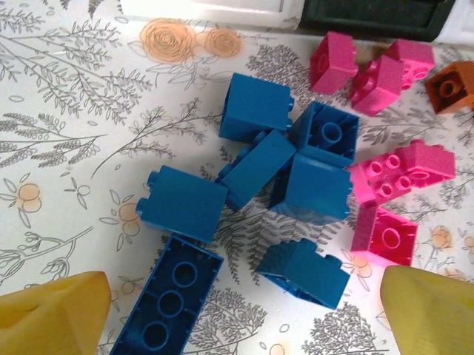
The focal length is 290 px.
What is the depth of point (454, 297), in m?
0.07
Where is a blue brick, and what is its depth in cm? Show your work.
Pixel: (158, 325)
Endpoints: (140, 293), (195, 321)
Apparent size = √((195 − 140)² + (321 − 293)²) = 62 px
Actual size ≈ 3.2 cm
Depth = focal length × actual size / apparent size = 290 × 3.2 / 62 = 15.0 cm
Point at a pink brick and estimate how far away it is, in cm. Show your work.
Pixel: (333, 66)
Endpoints: (333, 32), (333, 93)
Apparent size = 93 − 32 = 61 px
Actual size ≈ 4.3 cm
Depth = focal length × actual size / apparent size = 290 × 4.3 / 61 = 20.4 cm
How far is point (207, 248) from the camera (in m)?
0.18
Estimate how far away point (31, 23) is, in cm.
19.4
